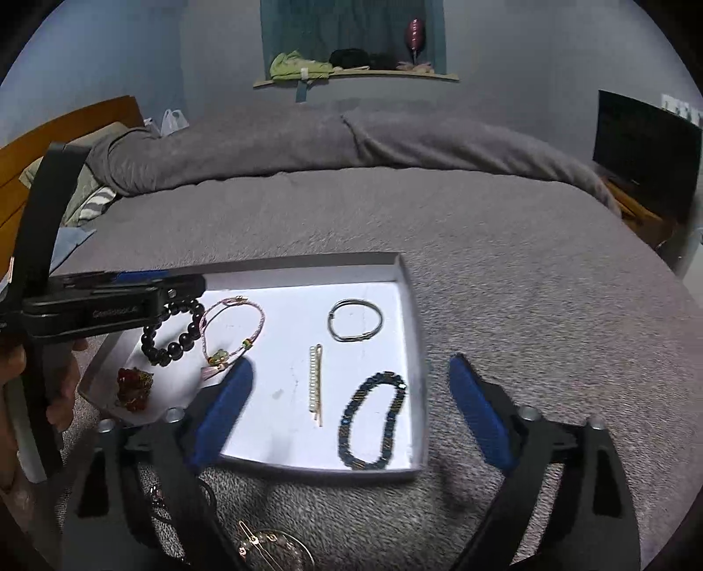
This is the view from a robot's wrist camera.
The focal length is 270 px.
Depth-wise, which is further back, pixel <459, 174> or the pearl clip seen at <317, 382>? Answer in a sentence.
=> Between the pearl clip seen at <317, 382> and pixel <459, 174>, the one that lies farther from the camera is pixel <459, 174>.
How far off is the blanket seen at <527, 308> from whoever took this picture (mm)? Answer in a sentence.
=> The blanket seen at <527, 308> sits 223 mm from the camera.
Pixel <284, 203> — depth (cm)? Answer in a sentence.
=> The distance between the lens and pixel <284, 203> is 46.5 cm.
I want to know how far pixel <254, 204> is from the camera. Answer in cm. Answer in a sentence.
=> In this image, the depth of pixel <254, 204> is roughly 47.7 cm.
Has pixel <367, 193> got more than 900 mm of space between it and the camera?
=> No
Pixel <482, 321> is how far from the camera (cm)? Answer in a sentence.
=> From the lens, pixel <482, 321> is about 21.9 cm away.
